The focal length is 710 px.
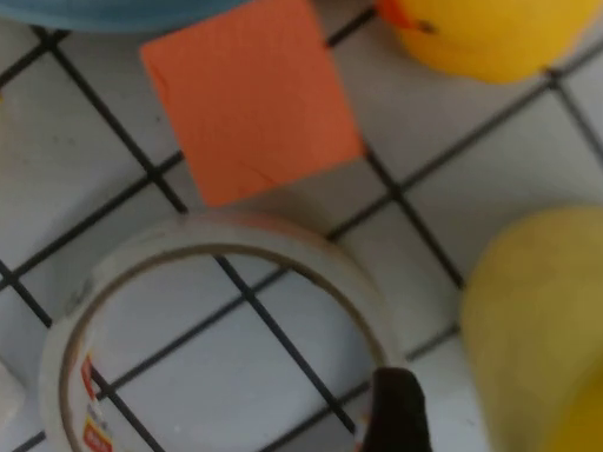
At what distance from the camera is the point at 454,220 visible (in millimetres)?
196

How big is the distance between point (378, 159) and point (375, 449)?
0.383 feet

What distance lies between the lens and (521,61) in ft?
0.540

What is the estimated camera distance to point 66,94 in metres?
0.191

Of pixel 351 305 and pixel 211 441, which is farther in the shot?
pixel 211 441

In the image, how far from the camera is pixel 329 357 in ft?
0.670

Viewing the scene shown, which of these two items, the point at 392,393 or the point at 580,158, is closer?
the point at 392,393

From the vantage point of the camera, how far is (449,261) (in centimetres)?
19.8

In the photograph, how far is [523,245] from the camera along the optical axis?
180 mm

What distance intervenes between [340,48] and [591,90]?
0.220 feet

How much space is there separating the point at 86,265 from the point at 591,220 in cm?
13.3

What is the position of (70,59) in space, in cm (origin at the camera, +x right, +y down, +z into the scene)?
(-6.0, -4.3, 18.8)

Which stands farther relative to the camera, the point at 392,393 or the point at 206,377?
the point at 206,377

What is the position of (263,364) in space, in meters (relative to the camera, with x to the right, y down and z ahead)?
(-0.011, 0.040, 0.204)

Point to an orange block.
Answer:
(253,87)

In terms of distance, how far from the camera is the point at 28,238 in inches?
7.82

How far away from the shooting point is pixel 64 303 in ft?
0.657

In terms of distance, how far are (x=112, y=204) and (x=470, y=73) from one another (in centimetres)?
9.9
